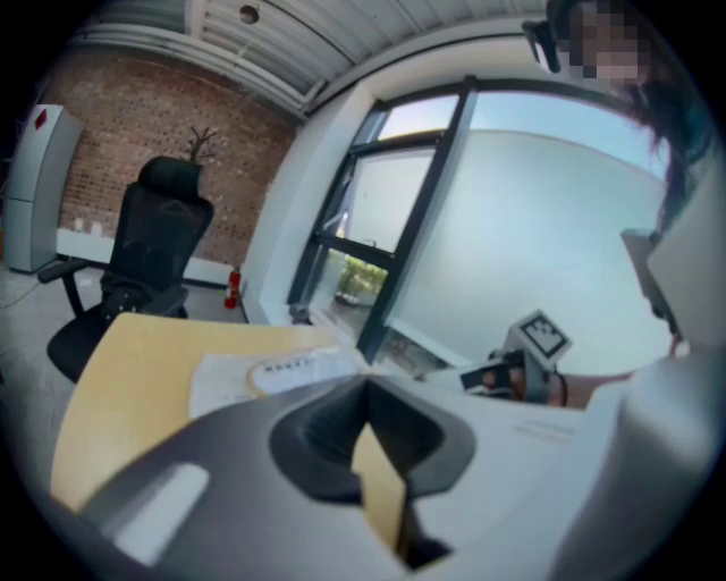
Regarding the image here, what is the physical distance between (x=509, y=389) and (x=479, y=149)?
3.882 feet

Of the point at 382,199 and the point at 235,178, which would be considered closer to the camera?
the point at 382,199

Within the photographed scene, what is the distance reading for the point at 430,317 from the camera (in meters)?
0.804

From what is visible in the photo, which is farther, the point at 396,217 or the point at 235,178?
the point at 235,178

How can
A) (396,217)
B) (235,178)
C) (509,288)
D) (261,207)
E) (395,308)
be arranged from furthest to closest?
(261,207)
(235,178)
(396,217)
(395,308)
(509,288)

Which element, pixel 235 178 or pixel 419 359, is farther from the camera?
pixel 235 178

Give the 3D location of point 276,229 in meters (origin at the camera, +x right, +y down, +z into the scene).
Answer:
(-0.745, -0.523, 1.303)

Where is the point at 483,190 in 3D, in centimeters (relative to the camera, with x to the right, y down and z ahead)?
(60.1, -51.3, 68.3)

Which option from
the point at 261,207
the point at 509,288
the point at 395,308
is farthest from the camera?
the point at 261,207

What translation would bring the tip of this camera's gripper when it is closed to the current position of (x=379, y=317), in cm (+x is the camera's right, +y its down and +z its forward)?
(6.6, 7.3, 72.4)

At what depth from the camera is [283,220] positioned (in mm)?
1224

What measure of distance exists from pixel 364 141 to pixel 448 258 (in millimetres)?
1408

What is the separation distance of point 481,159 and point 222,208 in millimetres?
2512

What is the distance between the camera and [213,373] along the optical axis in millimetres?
224

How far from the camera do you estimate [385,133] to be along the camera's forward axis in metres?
1.256

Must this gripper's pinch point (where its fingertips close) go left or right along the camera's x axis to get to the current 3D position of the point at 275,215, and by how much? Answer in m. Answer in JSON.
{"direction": "left", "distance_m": 0.846}

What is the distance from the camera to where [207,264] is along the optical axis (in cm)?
167.6

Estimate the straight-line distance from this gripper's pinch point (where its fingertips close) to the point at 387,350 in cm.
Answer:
88.4

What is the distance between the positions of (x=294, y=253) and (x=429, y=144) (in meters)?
1.276

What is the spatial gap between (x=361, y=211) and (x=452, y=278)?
89.5 centimetres

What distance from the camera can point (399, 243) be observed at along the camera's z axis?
0.815 metres

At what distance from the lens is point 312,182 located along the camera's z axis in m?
1.214

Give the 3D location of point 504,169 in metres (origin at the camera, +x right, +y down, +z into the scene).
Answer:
(0.710, -0.621, 0.610)

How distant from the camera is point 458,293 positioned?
73.1 centimetres

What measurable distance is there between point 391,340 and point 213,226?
2.324m

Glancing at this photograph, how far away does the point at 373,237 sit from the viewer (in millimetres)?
1166

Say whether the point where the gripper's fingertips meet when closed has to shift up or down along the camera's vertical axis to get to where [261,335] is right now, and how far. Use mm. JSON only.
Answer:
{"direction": "down", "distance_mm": 62}
